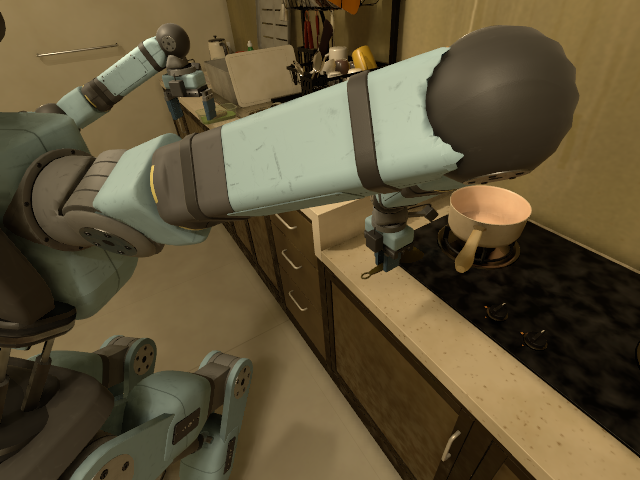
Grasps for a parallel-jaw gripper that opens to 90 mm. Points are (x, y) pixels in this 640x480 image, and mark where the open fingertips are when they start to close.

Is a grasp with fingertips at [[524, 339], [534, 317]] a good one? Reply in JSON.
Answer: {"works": false, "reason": "finger_hits_object"}

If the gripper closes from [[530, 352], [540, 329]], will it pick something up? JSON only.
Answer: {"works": true}

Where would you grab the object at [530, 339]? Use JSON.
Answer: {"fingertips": [[531, 354], [533, 326]]}

